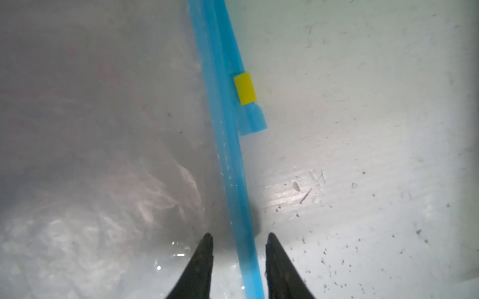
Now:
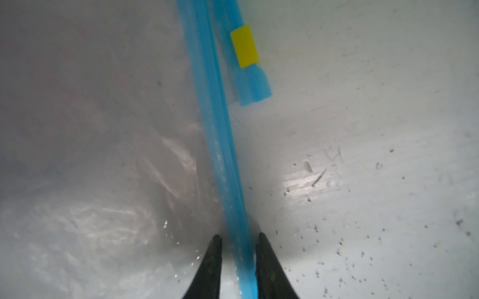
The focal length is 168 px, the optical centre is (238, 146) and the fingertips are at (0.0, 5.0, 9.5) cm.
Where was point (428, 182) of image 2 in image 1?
[393, 199]
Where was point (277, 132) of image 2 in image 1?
[270, 158]
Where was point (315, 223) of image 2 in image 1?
[303, 235]
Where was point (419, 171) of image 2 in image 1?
[386, 189]
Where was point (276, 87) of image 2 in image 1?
[270, 120]
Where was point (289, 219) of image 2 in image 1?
[280, 233]
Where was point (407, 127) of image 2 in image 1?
[375, 154]
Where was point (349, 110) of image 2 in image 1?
[329, 139]
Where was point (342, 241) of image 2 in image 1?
[325, 250]
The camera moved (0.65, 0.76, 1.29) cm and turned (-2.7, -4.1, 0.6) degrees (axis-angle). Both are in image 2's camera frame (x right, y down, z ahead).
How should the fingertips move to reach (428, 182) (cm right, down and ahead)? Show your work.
In image 1: (393, 199)
Lens distortion: small
Without the rotation = (393, 199) rotated by (2.7, 4.1, -0.6) degrees = (415, 192)
Shift in x = 415 - 428 = -13 px
Pixels from centre = 415 - 238 = 177 px
Depth = (focal length * move right - pixels from centre * move ahead) / shift = (168 * 0.65 - 177 * 1.29) / (-13) = (109.2 - 228.33) / (-13) = -119.13 / (-13) = 9.2 cm
Right of the camera = (x - centre x) * depth / focal length = (428 - 238) * 9.2 / 168 = 10.4 cm
Down from the camera = (y - centre y) * depth / focal length = (182 - 146) * 9.2 / 168 = 2.0 cm
From the fingertips = (right, down, depth) - fingertips = (10.4, 2.0, 9.2) - (0.0, 5.0, 9.5) = (10.4, -3.0, -0.3) cm
Between the fingers? no
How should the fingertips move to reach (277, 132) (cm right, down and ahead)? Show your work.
In image 1: (270, 158)
Lens distortion: small, but non-square pixels can throw off triangulation
Depth by eye ~ 8.4 cm
Right of the camera = (x - centre x) * depth / focal length = (277 - 238) * 8.4 / 168 = 2.0 cm
Down from the camera = (y - centre y) * depth / focal length = (132 - 146) * 8.4 / 168 = -0.7 cm
From the fingertips = (right, down, depth) - fingertips = (2.0, -0.7, 8.4) - (0.0, 5.0, 9.5) = (2.0, -5.7, -1.1) cm
Between the fingers? no
